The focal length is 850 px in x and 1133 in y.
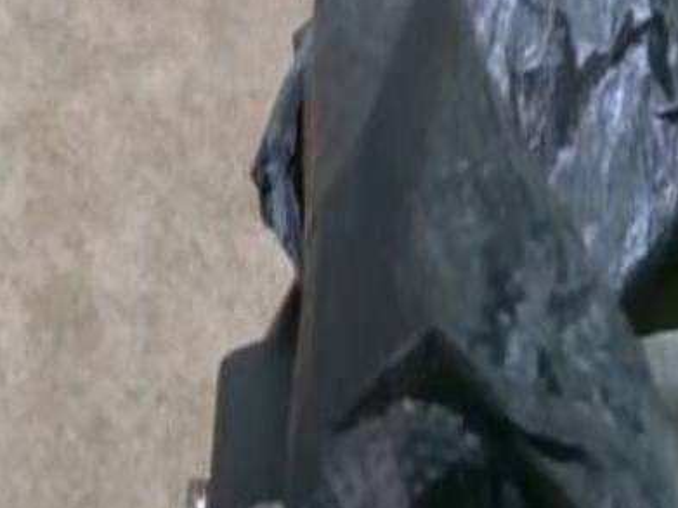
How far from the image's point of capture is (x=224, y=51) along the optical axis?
0.784 meters

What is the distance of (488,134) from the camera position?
0.327ft

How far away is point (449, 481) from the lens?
0.086m

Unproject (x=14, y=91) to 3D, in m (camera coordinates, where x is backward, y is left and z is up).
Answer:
(-0.622, 0.243, 0.092)

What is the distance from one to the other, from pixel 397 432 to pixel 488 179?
0.025m

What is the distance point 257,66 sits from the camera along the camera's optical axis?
79.6 centimetres

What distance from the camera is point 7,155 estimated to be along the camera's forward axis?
23.03 inches

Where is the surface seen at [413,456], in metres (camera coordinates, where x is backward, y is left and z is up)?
(-0.087, -0.008, -0.016)

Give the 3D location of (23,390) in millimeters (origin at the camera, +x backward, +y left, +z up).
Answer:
(-491, 189, -61)

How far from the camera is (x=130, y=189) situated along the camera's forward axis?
24.66 inches

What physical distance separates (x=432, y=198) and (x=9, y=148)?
553 mm

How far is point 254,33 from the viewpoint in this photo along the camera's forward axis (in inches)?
32.52

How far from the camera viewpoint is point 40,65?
25.70 inches

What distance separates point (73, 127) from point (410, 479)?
592 millimetres

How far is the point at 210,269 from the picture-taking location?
0.623m
